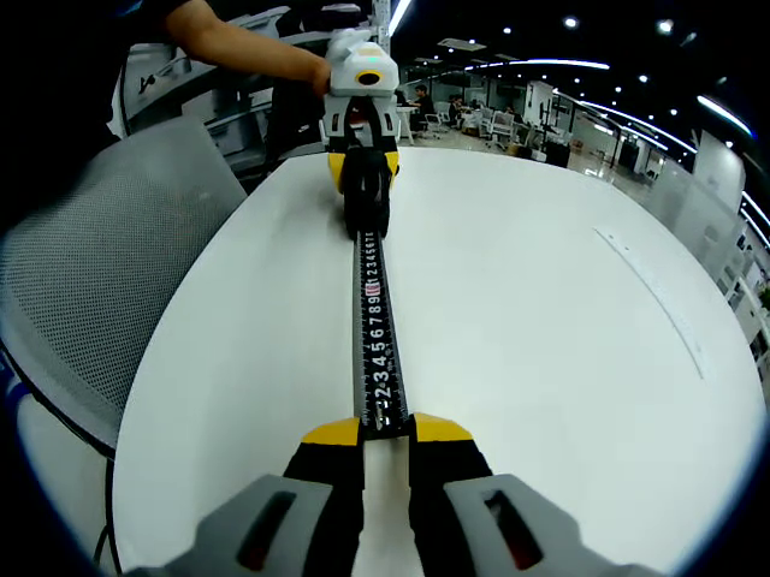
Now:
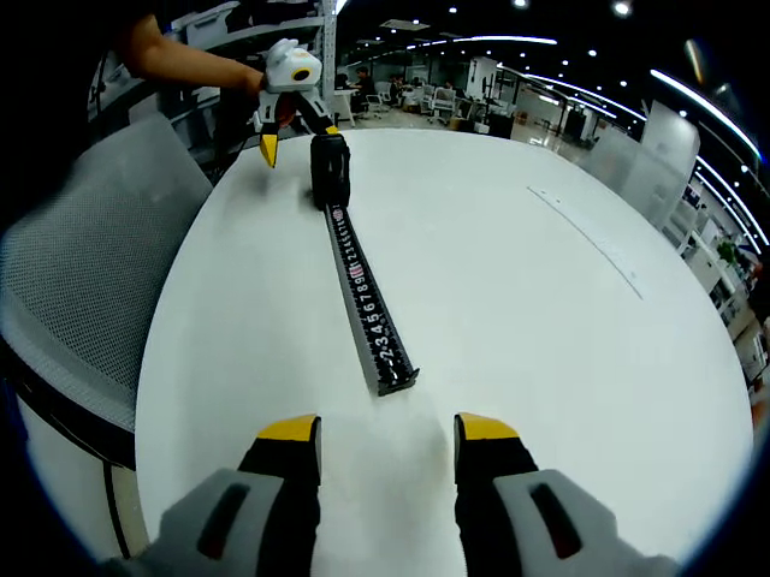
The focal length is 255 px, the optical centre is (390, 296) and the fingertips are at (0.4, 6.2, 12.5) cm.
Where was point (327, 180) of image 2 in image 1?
[360, 203]
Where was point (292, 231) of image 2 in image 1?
[319, 252]
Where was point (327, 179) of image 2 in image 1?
[361, 200]
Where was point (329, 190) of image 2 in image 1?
[361, 214]
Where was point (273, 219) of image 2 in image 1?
[302, 238]
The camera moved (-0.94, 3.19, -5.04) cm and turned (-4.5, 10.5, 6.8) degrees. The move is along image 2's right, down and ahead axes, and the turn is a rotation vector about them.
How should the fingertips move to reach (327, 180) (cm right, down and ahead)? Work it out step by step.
Match in image 1: (360, 203)
Lens distortion: too large to triangulate
Depth by eye ≈ 26.6 cm
Right of the camera ≈ -7.2 cm
Down from the camera ≈ -13.4 cm
From the fingertips = (right, down, depth) − fingertips = (-7.2, -13.4, 26.6) − (0.4, 6.2, 12.5) = (-7.6, -19.6, 14.1) cm
Between the fingers? no
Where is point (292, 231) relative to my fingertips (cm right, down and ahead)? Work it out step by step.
Match in image 1: (319, 252)
Lens distortion: too large to triangulate
Depth by eye ≈ 26.3 cm
Right of the camera ≈ -10.9 cm
Down from the camera ≈ -7.3 cm
From the fingertips = (right, down, depth) − fingertips = (-10.9, -7.3, 26.3) − (0.4, 6.2, 12.5) = (-11.3, -13.5, 13.8) cm
Between the fingers? no
